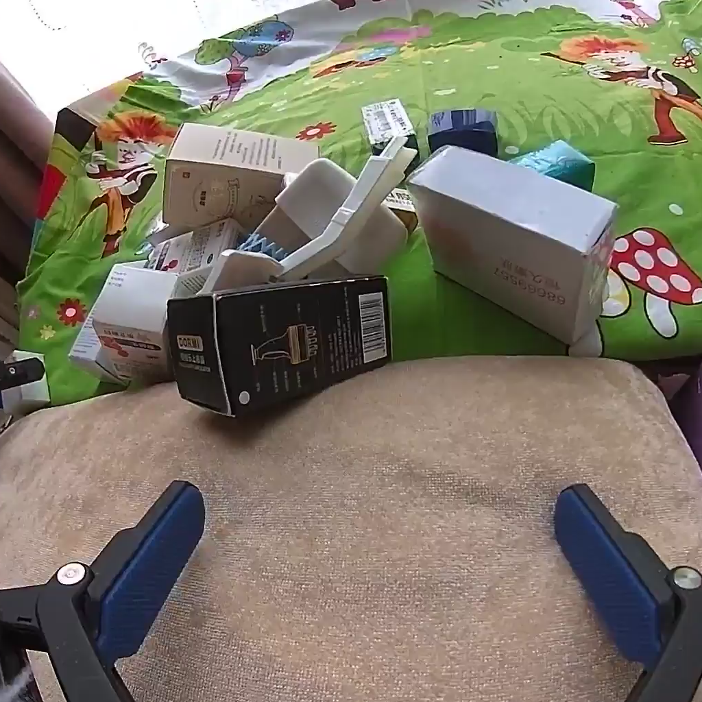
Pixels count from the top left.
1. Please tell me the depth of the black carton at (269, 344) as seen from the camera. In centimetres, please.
Its depth is about 13.6 cm.
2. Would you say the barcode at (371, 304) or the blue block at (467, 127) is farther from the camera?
The blue block lies farther out.
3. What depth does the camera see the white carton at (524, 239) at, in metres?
Roughly 0.151 m from the viewpoint.
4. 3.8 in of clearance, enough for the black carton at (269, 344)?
yes
